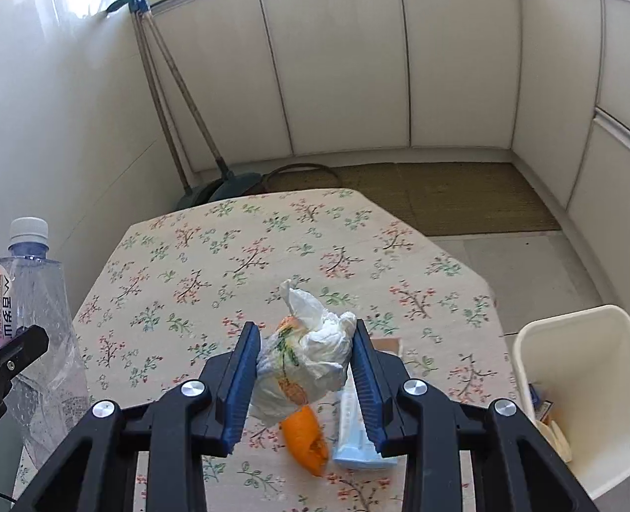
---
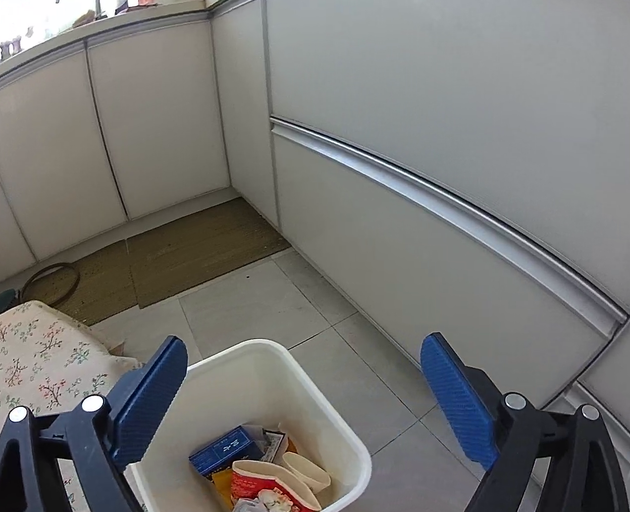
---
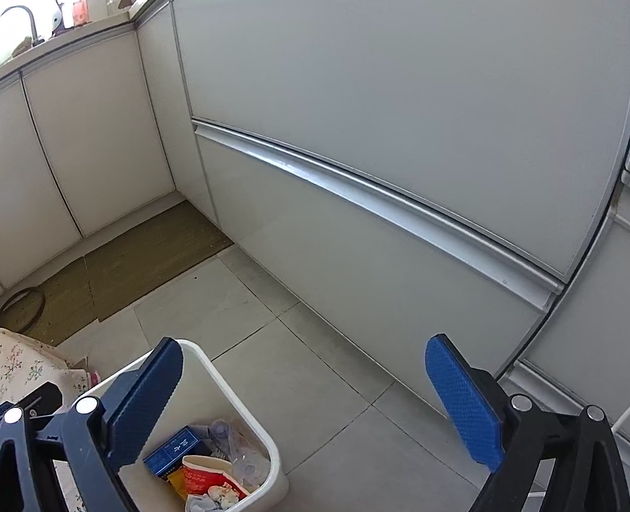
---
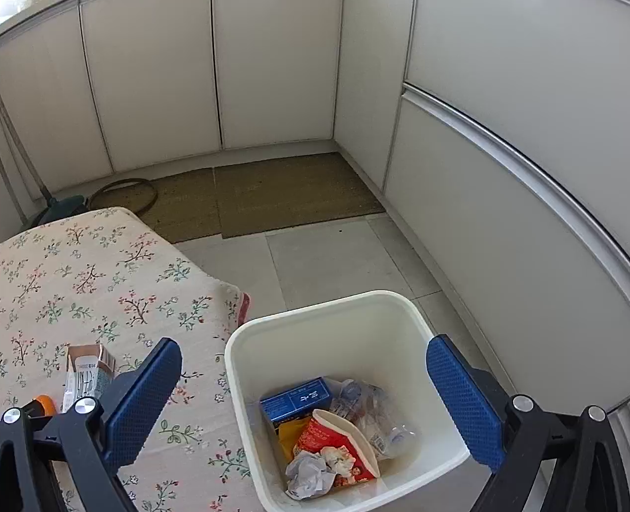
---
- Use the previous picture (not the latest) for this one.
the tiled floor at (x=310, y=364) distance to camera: 60.7 cm.
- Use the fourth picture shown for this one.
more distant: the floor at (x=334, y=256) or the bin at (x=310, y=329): The floor.
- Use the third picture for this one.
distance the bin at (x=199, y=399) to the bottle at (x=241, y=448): 10.6 cm.
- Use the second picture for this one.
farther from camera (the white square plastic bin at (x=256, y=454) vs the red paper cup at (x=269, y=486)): The white square plastic bin.
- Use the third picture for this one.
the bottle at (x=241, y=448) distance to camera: 40.3 cm.
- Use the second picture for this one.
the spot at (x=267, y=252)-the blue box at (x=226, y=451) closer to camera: The blue box at (x=226, y=451).
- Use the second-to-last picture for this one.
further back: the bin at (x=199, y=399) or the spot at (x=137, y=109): The spot at (x=137, y=109).
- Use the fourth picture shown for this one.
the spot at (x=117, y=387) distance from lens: 7.0 cm.
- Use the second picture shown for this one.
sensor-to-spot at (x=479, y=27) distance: 21.0 cm.
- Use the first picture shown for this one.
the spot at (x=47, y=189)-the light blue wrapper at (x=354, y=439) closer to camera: The light blue wrapper at (x=354, y=439).
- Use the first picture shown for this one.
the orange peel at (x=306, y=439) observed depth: 21.9 cm.
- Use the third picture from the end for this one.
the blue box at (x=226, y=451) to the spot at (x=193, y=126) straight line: 92.8 cm.
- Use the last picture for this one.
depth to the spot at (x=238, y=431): 24.1 cm.
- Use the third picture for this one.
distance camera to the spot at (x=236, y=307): 72.9 cm.
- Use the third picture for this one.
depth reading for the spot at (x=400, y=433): 47.9 cm.
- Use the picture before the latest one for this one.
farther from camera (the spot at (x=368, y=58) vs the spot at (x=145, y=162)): The spot at (x=145, y=162).
